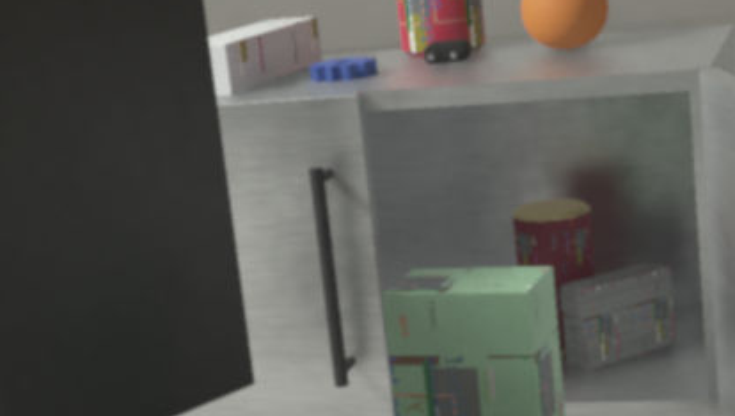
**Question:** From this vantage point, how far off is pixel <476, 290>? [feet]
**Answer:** Approximately 3.2 feet.

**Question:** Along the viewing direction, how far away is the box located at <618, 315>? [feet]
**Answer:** 4.4 feet, roughly.

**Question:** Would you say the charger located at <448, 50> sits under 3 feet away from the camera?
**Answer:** no

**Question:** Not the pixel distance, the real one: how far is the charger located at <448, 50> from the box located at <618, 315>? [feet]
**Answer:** They're about 0.9 feet apart.

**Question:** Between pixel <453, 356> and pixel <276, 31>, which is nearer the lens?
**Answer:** Pixel <453, 356> is the nearer one.

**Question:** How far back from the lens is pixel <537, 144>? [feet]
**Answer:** I'd estimate 4.9 feet.

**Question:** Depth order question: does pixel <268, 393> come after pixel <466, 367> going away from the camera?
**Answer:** yes

